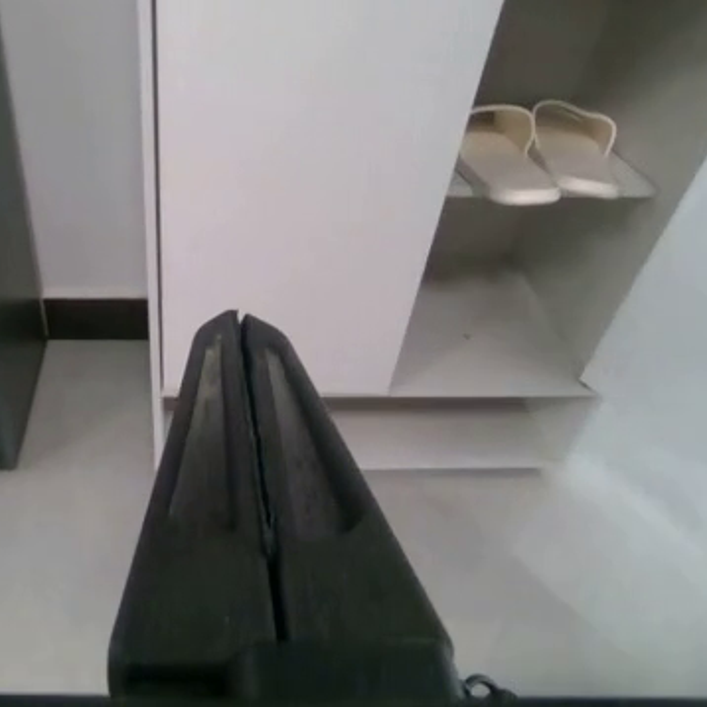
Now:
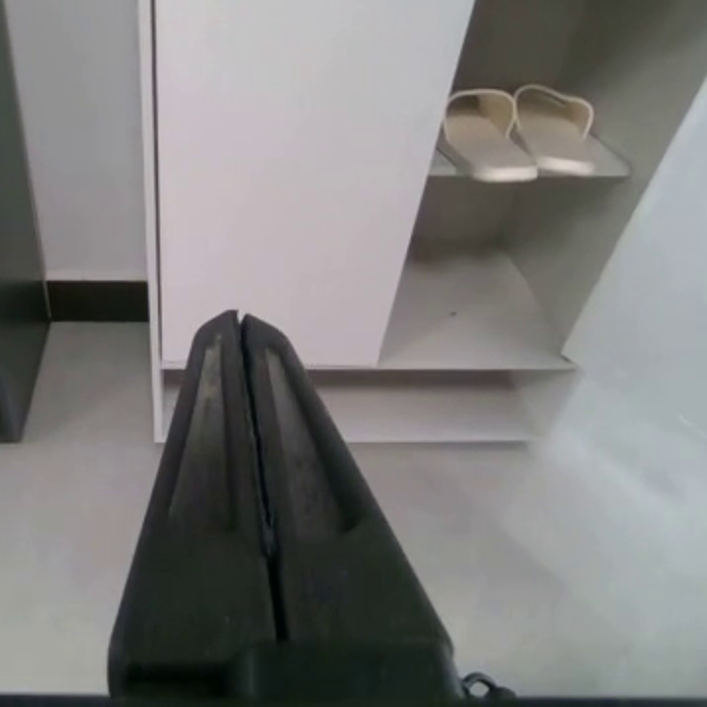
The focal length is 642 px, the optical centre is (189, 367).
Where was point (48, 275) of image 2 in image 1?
[45, 293]
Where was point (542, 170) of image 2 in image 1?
[564, 192]
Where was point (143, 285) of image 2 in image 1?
[143, 302]
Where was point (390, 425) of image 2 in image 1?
[400, 451]
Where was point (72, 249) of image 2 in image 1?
[69, 266]
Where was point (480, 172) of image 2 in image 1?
[499, 194]
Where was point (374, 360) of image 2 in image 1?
[385, 386]
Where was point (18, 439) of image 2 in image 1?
[13, 465]
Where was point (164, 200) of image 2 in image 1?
[166, 223]
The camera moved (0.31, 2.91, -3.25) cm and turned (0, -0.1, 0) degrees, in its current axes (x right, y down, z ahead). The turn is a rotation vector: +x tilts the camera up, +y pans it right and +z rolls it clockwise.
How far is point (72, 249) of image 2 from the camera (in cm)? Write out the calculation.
In image 1: (69, 266)
Lens distortion: small
Corrected for the turn = (69, 266) rotated by (0, 0.1, 0) degrees = (70, 266)
Shift in y = 266 - 249 = 17 px
Pixels from centre = 266 - 367 = -101 px
Depth = (focal length * move down - pixels from centre * move ahead) / shift = (642 * 2.91 - (-101) * (-3.25)) / 17 = (1868.22 - 328.25) / 17 = 1539.97 / 17 = 90.6 cm
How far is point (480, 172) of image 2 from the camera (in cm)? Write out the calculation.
In image 1: (499, 194)
Lens distortion: small
Corrected for the turn = (499, 194) rotated by (0, 0.1, 0) degrees = (500, 194)
Shift in y = 194 - 172 = 22 px
Pixels from centre = 194 - 367 = -173 px
Depth = (focal length * move down - pixels from centre * move ahead) / shift = (642 * 2.91 - (-173) * (-3.25)) / 22 = (1868.22 - 562.25) / 22 = 1305.97 / 22 = 59.4 cm
